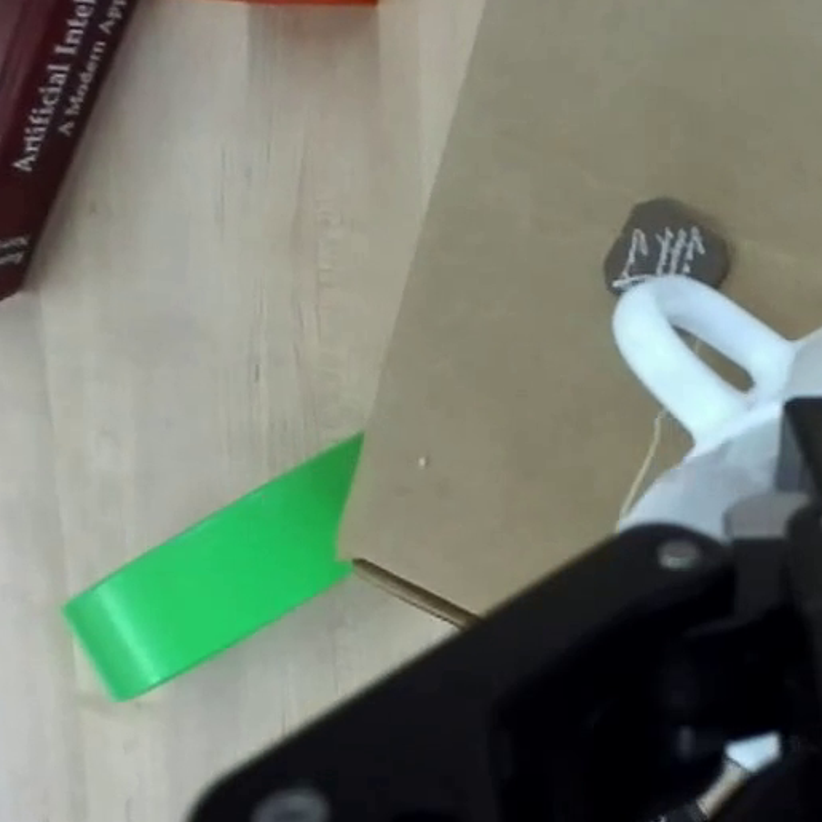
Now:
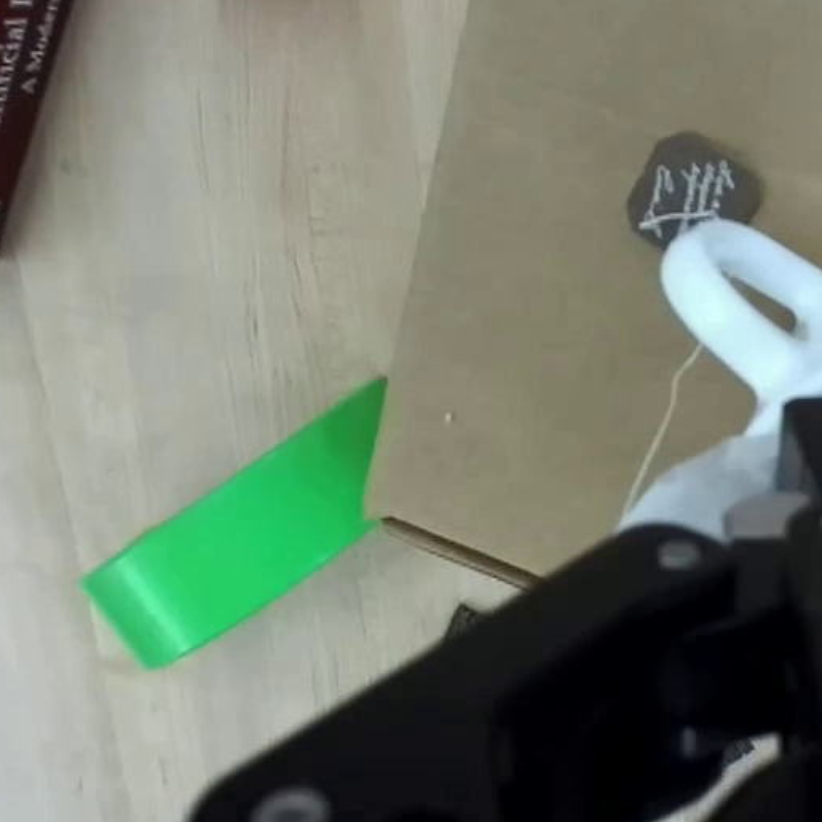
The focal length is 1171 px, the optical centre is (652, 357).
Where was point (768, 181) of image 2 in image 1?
[738, 249]
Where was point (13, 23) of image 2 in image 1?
[56, 68]
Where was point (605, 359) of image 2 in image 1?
[574, 413]
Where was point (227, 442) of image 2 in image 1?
[220, 483]
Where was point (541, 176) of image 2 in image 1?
[525, 233]
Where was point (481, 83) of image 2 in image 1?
[474, 143]
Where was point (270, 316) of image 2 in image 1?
[272, 362]
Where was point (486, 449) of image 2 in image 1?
[455, 495]
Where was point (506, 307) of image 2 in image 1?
[484, 357]
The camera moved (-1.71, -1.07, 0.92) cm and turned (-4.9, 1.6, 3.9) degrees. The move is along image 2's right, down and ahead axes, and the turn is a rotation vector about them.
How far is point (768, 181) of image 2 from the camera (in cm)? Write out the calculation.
Same point in image 1: (738, 249)
Lens distortion: small
With the camera's turn undone = (738, 249) rotated by (4.9, -1.6, -3.9) degrees = (695, 143)
Shift in x = 695 − 768 = -73 px
Pixels from centre = 695 − 652 = 43 px
Depth = (focal length × move right − pixels from centre × move ahead) / shift = (1171 × (-1.71) − 43 × 0.92) / (-73) = (-2002.41 − 39.56) / (-73) = -2041.97 / (-73) = 28.0 cm
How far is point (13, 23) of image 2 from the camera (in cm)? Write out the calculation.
Same point in image 1: (56, 68)
Lens distortion: small
With the camera's turn undone = (56, 68) rotated by (4.9, -1.6, -3.9) degrees = (-23, -2)
Shift in x = -23 − 13 = -36 px
Pixels from centre = -23 − 652 = -675 px
Depth = (focal length × move right − pixels from centre × move ahead) / shift = (1171 × (-1.71) − (-675) × 0.92) / (-36) = (-2002.41 − (-621)) / (-36) = -1381.41 / (-36) = 38.4 cm
